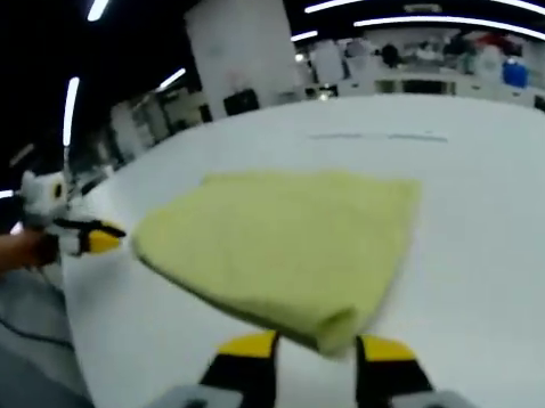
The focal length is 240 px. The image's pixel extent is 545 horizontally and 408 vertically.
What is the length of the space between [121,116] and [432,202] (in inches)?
230.52

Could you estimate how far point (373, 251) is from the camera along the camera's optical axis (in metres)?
0.176

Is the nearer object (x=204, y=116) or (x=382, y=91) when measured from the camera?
(x=382, y=91)

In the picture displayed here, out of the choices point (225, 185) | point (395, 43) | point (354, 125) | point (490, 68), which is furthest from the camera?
point (395, 43)

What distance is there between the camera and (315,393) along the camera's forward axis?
0.328 feet

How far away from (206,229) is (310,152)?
0.243m

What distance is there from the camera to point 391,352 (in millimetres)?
75

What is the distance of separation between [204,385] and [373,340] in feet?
0.239

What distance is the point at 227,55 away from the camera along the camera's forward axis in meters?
2.569

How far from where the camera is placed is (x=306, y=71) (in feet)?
7.921

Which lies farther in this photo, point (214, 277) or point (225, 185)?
point (225, 185)

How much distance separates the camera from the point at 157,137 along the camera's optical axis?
5.156 m

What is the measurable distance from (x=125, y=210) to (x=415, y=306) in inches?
23.91

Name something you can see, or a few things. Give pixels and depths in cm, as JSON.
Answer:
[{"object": "bench", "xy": [506, 236], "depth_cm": 13.2}]

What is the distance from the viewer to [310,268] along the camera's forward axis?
0.606ft

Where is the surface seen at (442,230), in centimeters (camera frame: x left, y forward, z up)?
(-14.8, 17.0, -2.1)

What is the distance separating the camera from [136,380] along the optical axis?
13.1cm

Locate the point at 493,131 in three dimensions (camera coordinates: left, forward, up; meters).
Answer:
(-0.448, 0.326, 0.170)
